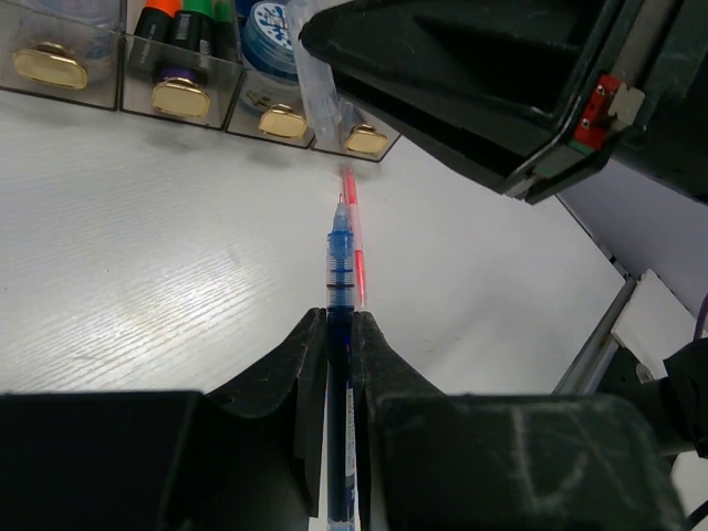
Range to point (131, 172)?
The camera is 0.307 m from point (131, 172).
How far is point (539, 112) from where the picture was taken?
Looks like 0.115 m.
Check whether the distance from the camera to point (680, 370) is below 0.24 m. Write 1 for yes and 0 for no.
0
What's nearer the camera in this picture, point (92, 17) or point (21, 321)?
point (21, 321)
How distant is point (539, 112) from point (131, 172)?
~0.286 m
